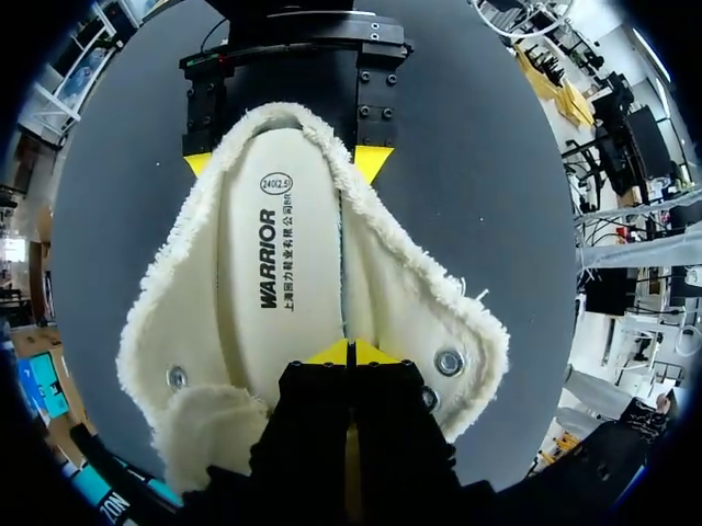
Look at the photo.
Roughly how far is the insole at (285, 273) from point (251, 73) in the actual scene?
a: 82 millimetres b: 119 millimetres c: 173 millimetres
c
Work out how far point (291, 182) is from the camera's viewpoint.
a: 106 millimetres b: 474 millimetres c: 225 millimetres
a
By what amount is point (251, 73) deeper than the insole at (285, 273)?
26 millimetres
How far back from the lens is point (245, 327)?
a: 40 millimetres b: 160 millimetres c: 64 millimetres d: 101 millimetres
d
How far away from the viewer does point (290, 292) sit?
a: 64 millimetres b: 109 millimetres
b
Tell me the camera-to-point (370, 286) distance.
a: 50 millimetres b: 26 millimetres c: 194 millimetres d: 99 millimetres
d
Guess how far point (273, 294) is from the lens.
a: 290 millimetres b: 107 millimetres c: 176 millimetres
b
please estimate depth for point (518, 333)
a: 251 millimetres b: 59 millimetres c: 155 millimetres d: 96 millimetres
c
